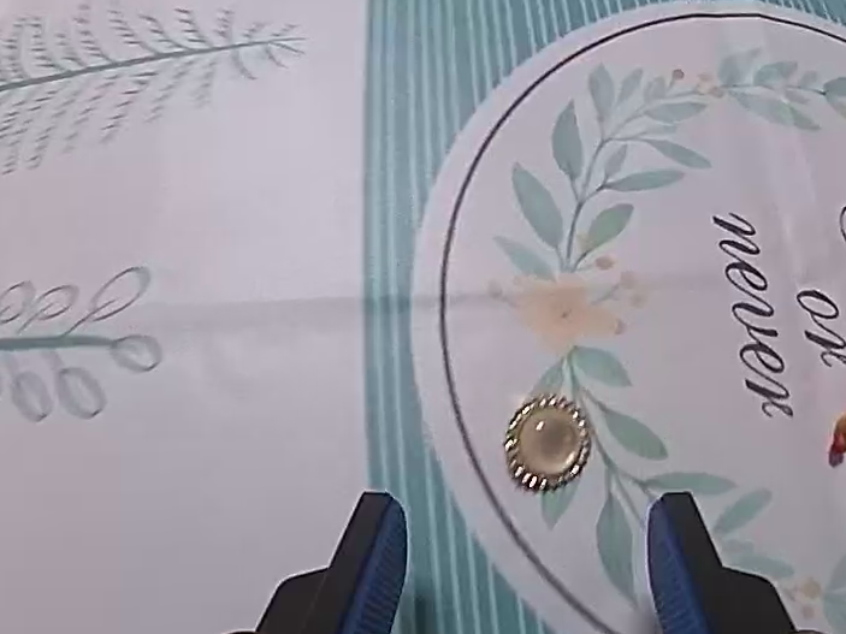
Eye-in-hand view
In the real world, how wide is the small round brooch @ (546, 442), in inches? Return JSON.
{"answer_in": 0.8}
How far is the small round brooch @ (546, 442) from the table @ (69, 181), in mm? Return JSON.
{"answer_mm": 143}
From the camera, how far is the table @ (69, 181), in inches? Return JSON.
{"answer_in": 6.7}
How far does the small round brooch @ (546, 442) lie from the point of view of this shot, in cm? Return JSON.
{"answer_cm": 16.0}
